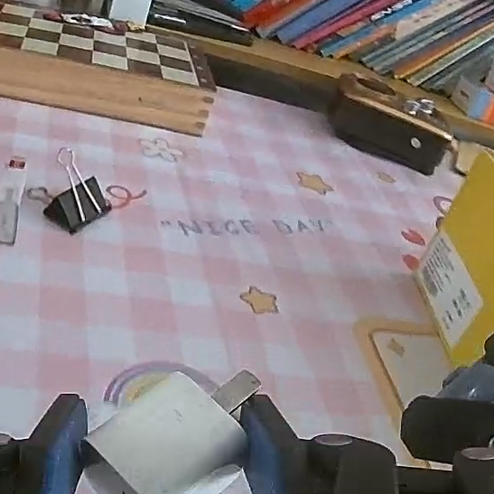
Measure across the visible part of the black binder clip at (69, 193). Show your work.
Physical size ≈ 3.7 cm
Edge pixels: (44, 215), (86, 180)
Apparent size = sqrt((86 - 44)^2 + (215 - 180)^2) = 55 px
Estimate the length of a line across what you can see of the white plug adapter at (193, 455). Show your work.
Physical size ≈ 2.7 cm
Edge pixels: (142, 395), (223, 490)
Apparent size = sqrt((223 - 142)^2 + (490 - 395)^2) = 125 px
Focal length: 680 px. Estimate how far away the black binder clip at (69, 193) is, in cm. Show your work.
Distance from the camera = focal length * physical size / apparent size = 680 * 3.7 / 55 = 45.7 cm
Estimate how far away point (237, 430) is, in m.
0.137
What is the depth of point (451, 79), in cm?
83.5
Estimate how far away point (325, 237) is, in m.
0.520
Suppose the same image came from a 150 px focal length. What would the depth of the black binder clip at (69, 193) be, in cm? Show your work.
Distance from the camera = focal length * physical size / apparent size = 150 * 3.7 / 55 = 10.1 cm
